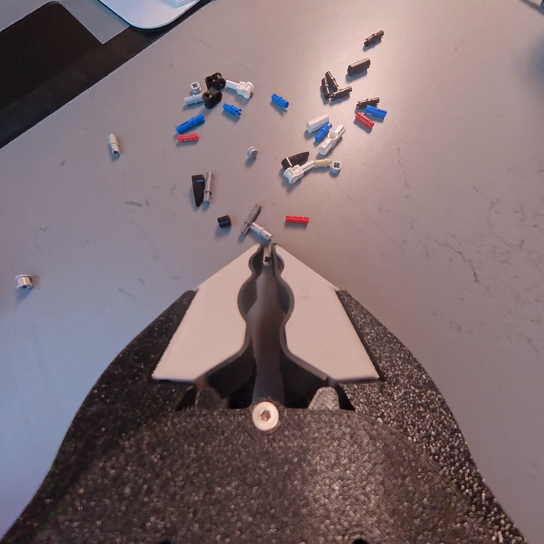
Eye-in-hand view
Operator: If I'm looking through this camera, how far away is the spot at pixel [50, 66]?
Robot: approximately 200 millimeters
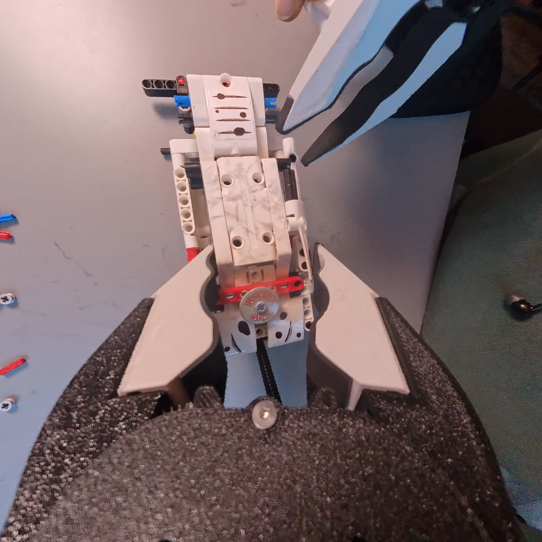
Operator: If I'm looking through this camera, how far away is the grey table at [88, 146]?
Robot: approximately 169 millimeters
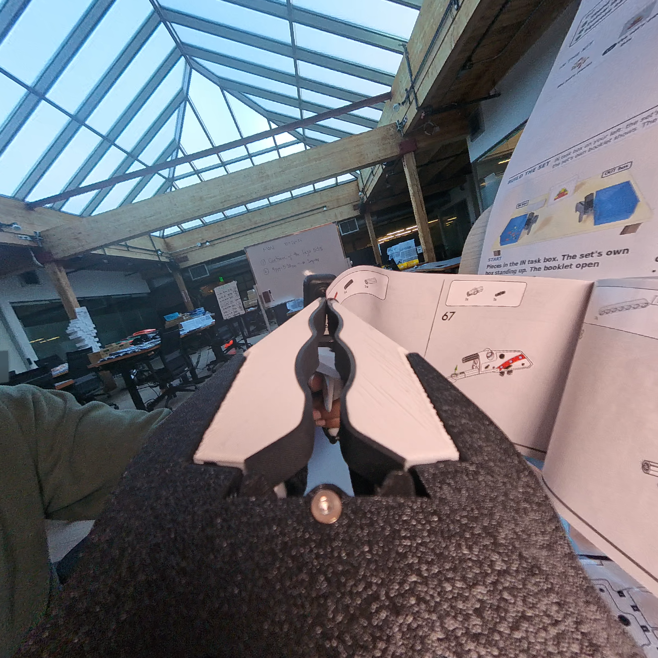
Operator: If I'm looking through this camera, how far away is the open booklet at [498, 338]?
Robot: approximately 179 millimeters
